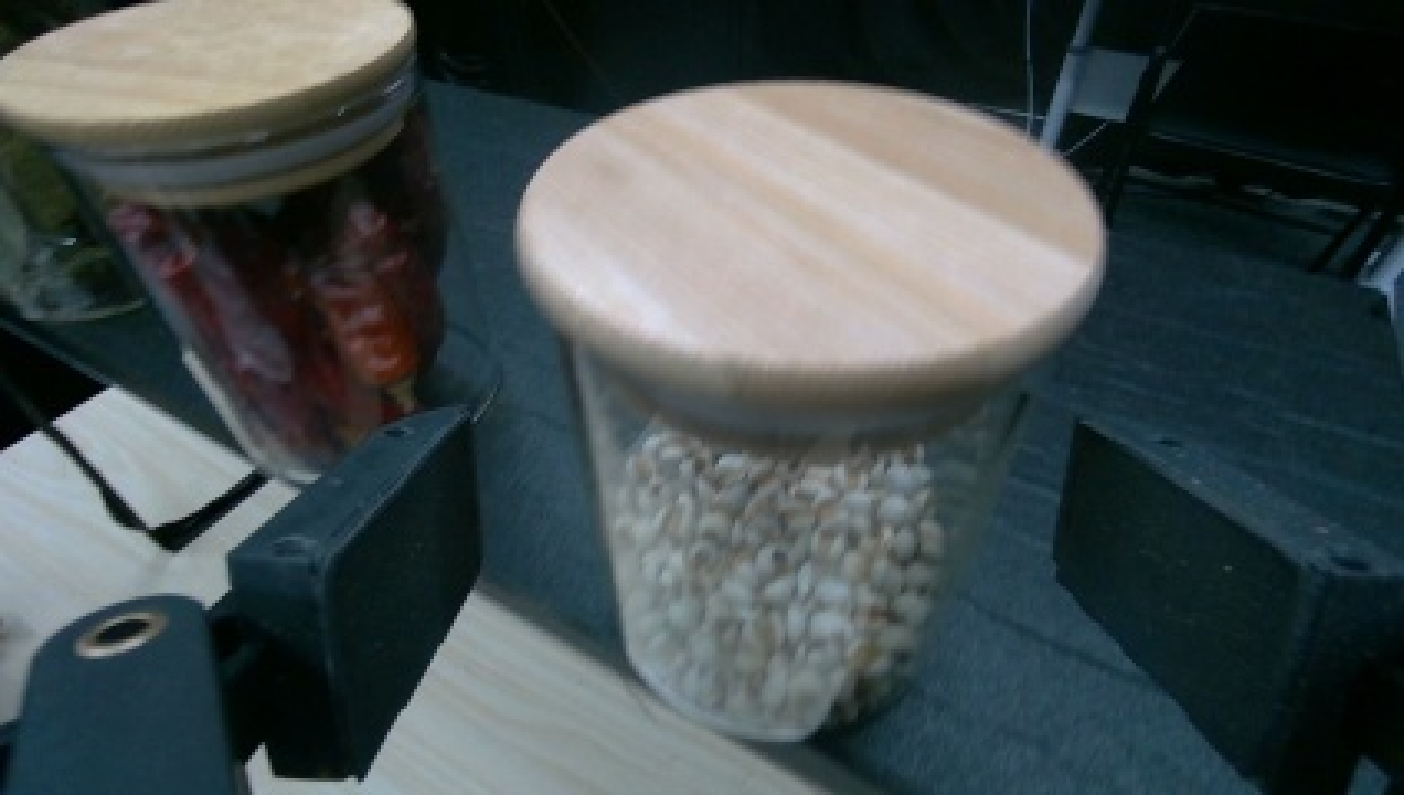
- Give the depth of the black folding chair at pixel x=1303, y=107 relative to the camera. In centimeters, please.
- The camera sees the black folding chair at pixel x=1303, y=107 at a depth of 129.7cm.
